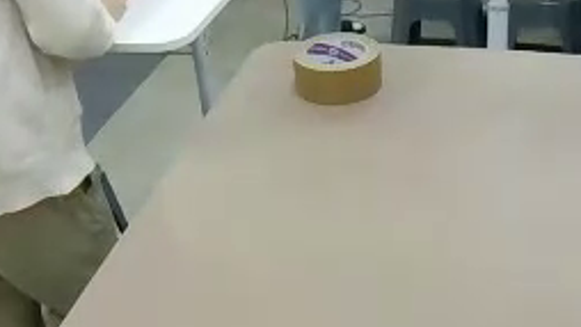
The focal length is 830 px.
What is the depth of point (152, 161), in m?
2.571
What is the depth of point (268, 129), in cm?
98.1
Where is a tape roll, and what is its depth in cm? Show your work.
Position in the image: (337, 67)
Opposite edges: (296, 69), (380, 69)
Size in pixels = 380 − 296 = 84 px
Physical size ≈ 10.4 cm
Depth = focal length × physical size ÷ size in pixels = 830 × 10.4 ÷ 84 = 102.8 cm
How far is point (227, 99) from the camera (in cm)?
104.6
